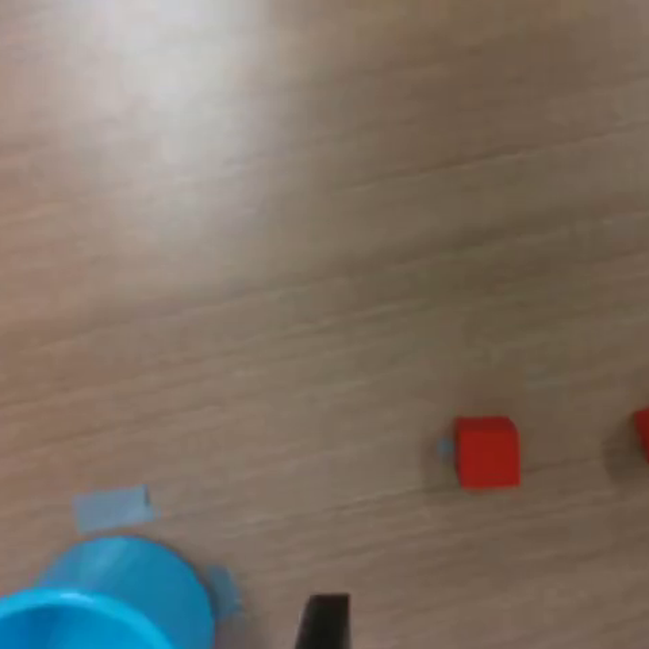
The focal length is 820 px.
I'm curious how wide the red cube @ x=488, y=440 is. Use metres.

0.027 metres

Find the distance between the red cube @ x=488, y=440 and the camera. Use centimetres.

35.1 centimetres

